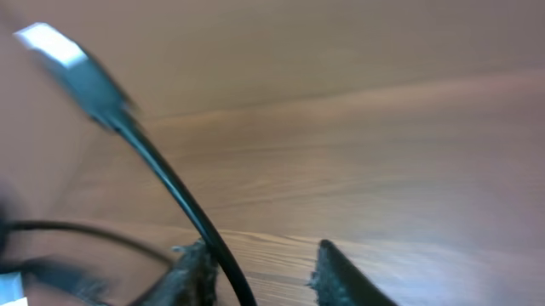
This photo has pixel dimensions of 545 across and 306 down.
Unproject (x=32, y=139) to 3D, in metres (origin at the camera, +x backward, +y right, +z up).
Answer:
(-0.821, -0.712, 0.036)

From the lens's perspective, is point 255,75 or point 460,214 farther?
point 255,75

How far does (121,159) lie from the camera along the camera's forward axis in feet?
2.912

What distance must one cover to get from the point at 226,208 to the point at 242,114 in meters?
0.294

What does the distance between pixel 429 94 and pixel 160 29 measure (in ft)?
2.088

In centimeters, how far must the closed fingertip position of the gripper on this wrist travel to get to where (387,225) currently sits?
42.8

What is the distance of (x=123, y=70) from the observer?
80.0cm

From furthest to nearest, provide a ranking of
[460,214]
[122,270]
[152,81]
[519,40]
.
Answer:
[152,81]
[122,270]
[519,40]
[460,214]

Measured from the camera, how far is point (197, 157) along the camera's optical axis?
0.750 m

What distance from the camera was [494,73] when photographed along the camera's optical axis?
1.841 feet

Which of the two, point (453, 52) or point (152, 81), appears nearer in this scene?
point (453, 52)

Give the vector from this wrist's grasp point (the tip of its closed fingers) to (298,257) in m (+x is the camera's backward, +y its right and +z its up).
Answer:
(-0.393, 0.050, -0.153)

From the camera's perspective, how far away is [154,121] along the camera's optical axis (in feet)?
3.125

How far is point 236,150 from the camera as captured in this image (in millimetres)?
711

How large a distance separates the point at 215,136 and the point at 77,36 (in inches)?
17.86

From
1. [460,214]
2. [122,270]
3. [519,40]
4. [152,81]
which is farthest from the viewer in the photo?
[152,81]

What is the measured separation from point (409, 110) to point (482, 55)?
17.0 cm

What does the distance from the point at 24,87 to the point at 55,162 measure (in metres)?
0.236

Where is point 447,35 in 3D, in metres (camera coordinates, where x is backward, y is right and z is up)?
(-0.531, 0.345, 0.227)

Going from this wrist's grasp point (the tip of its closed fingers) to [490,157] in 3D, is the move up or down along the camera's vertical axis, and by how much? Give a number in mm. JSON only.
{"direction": "up", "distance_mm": 25}

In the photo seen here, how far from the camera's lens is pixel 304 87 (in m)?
0.709

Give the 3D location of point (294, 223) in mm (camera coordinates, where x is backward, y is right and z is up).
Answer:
(-529, 46, -137)

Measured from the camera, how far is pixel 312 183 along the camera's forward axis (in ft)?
1.862

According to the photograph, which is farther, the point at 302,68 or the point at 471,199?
the point at 302,68

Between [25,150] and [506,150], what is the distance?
116.8 centimetres

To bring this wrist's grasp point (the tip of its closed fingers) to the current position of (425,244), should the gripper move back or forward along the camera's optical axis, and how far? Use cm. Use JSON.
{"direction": "forward", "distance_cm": 33.1}

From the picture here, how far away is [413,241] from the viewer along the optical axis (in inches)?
17.09
